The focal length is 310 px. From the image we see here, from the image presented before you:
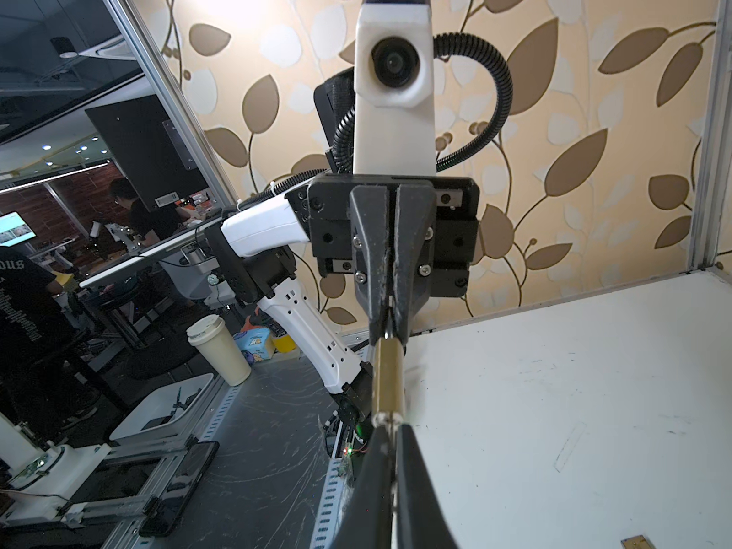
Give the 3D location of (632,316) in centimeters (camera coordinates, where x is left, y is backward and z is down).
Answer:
(-55.9, -59.3, 8.3)

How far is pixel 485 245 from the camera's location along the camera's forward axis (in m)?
0.736

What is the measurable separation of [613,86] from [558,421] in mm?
595

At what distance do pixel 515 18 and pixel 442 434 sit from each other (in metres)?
0.722

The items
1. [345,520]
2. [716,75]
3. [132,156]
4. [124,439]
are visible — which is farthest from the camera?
[124,439]

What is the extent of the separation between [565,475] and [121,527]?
84.0 centimetres

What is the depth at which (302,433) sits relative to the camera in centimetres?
68.8

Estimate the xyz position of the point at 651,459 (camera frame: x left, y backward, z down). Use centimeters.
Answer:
(-40.4, -40.1, 24.6)

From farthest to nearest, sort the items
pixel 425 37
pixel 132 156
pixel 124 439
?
pixel 124 439 → pixel 132 156 → pixel 425 37

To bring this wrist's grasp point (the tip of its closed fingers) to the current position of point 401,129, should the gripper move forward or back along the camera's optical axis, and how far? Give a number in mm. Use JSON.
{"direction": "forward", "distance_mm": 68}

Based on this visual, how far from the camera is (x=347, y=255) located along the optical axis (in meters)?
0.200

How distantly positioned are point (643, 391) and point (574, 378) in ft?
0.332

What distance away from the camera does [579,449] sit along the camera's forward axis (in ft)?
1.474

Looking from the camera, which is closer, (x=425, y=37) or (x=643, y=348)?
(x=425, y=37)

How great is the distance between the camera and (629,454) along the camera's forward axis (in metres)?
0.417

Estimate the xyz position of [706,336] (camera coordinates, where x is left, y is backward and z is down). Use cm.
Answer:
(-61.8, -50.1, 10.5)

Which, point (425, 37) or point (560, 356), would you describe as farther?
point (560, 356)

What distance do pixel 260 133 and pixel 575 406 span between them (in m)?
0.802

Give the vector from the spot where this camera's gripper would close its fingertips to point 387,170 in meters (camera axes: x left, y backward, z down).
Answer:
(-0.006, -0.088, -0.107)

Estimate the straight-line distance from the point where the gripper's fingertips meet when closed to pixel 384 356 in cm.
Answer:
2.5

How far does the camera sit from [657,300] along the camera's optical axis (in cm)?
60.0

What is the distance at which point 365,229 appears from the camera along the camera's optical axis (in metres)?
0.148

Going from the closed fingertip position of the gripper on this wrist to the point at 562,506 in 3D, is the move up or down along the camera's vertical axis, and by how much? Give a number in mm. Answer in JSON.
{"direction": "down", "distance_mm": 252}

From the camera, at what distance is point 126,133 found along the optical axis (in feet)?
2.491

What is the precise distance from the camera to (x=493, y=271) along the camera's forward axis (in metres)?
0.767

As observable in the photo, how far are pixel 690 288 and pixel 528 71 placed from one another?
0.548 metres

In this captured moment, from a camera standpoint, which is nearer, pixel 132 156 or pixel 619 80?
pixel 619 80
